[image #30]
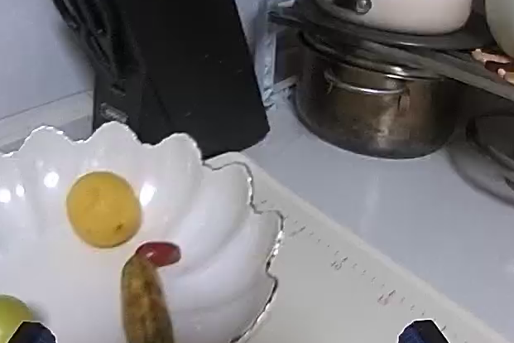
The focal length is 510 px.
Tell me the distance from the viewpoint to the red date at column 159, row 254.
364 millimeters, roughly.
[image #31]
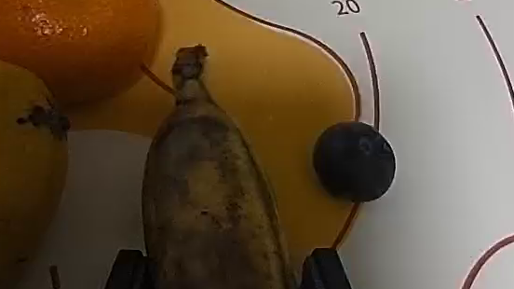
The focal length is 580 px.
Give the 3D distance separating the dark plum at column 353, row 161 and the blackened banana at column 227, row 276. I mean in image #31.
Roughly 50 millimeters.
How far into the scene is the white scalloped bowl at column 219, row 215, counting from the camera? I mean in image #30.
Approximately 375 millimeters.
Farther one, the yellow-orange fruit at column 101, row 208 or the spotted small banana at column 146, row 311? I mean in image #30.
I think the yellow-orange fruit.
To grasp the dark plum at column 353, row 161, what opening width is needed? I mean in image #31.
22 millimeters
